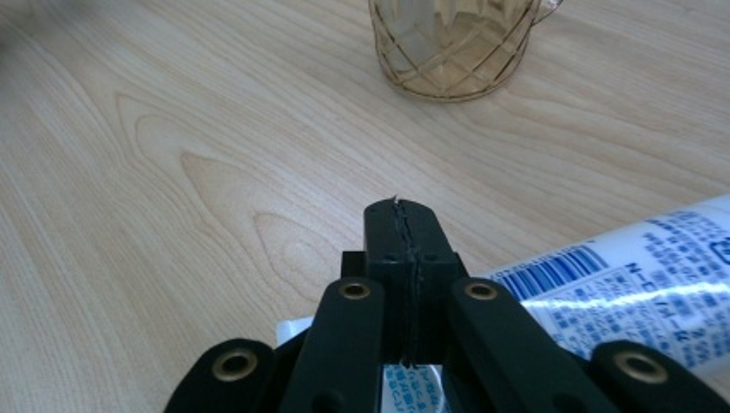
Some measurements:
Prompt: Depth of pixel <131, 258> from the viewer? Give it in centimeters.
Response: 15.4 cm

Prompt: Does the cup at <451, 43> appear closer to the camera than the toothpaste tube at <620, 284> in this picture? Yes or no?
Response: No

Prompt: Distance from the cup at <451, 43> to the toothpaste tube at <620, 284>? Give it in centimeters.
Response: 10.5 cm

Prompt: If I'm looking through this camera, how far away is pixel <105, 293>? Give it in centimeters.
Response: 14.7 cm

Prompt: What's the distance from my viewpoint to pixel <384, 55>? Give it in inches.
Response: 6.8 in

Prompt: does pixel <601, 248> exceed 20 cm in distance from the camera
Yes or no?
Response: No

